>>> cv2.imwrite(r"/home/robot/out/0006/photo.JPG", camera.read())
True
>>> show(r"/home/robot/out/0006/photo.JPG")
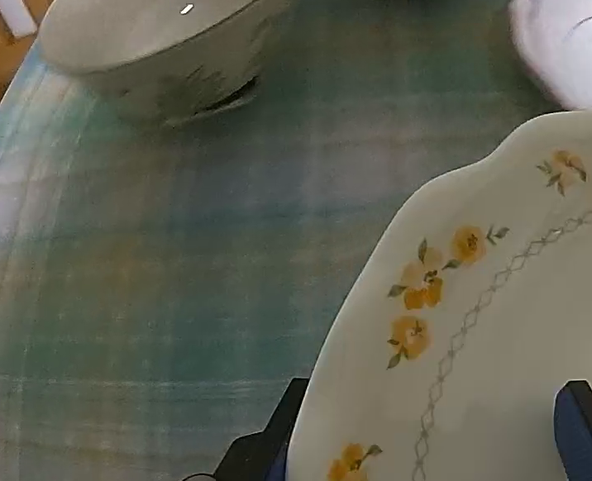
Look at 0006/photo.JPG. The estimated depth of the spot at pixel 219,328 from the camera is 7.4 inches.
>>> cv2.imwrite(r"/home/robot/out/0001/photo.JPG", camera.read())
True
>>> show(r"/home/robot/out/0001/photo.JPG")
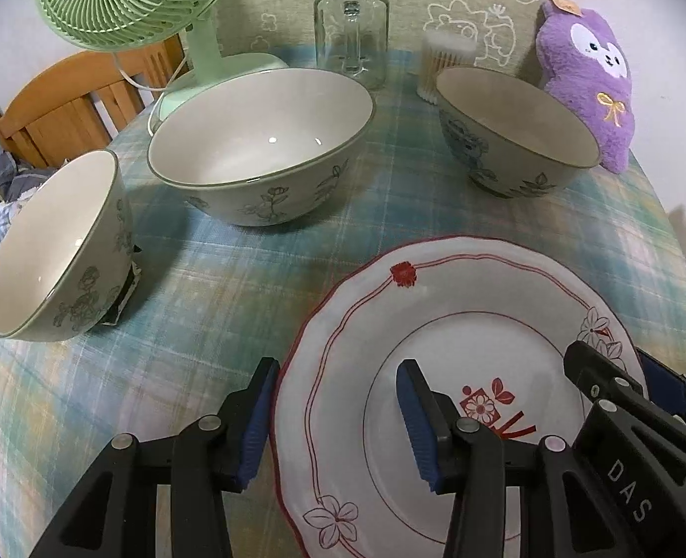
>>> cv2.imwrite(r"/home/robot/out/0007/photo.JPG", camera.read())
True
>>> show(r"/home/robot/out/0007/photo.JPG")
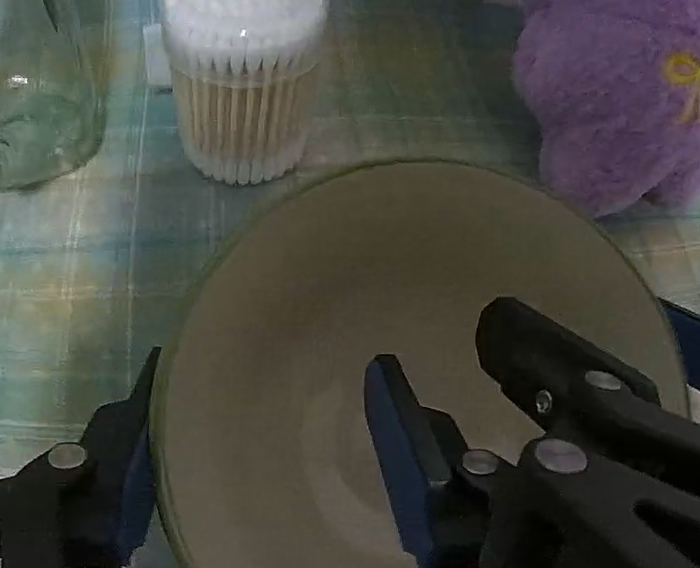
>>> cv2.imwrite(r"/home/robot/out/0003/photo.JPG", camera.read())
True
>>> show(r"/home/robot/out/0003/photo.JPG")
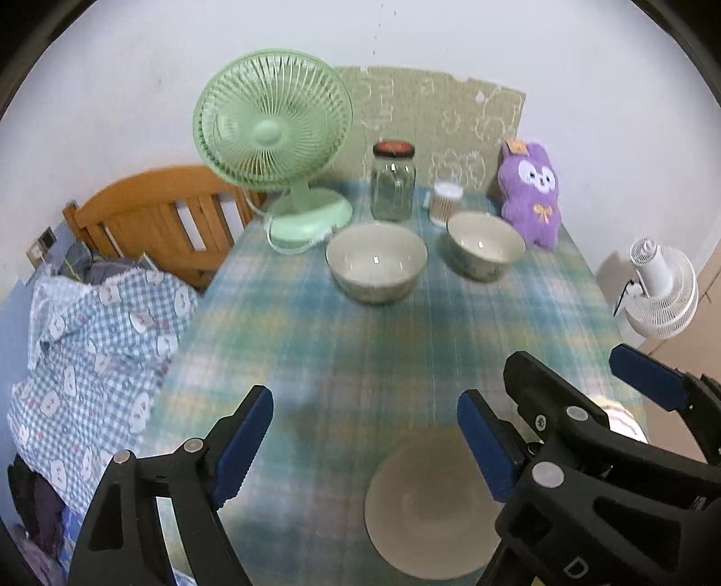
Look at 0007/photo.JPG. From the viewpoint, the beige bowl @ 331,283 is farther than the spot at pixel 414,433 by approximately 1.2 inches.
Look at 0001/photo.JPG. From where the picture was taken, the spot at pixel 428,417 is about 3.2 inches away.
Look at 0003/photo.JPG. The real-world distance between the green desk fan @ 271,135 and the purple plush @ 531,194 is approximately 17.6 inches.
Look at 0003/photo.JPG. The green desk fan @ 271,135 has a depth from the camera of 10.7 inches.
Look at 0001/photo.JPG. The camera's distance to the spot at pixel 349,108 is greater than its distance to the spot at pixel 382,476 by 1.8 inches.
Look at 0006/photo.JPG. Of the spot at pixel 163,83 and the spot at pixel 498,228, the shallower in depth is the spot at pixel 498,228.
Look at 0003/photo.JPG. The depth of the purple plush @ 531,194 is 16.1 inches.
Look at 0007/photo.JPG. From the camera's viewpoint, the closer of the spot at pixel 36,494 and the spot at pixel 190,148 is the spot at pixel 36,494.
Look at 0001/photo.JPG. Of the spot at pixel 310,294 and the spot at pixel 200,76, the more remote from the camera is the spot at pixel 200,76.
